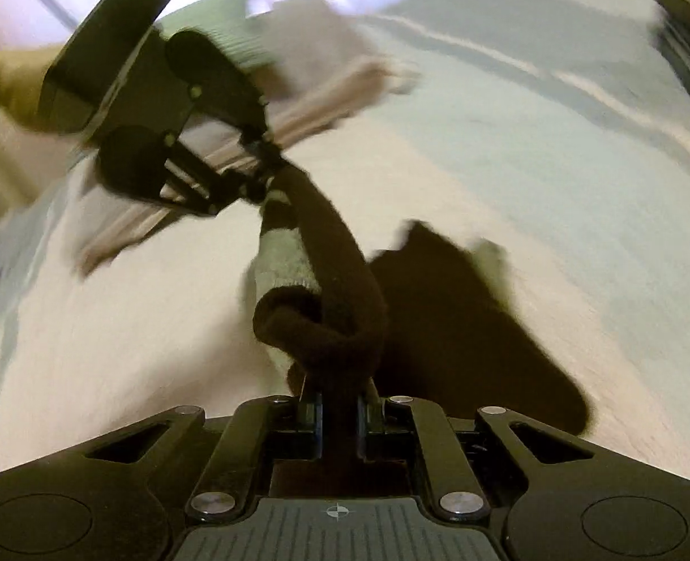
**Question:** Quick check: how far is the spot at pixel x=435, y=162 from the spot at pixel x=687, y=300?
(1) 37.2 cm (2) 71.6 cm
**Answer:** (1) 37.2 cm

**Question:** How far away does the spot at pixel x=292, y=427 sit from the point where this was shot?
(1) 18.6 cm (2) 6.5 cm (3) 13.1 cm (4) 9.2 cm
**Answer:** (4) 9.2 cm

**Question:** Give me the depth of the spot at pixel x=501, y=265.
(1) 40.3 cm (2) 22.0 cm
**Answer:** (1) 40.3 cm

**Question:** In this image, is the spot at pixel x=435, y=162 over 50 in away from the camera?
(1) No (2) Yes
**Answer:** (1) No

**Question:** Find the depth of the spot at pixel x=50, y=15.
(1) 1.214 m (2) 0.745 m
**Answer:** (1) 1.214 m

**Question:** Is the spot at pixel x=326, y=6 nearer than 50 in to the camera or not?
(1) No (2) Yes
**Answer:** (2) Yes

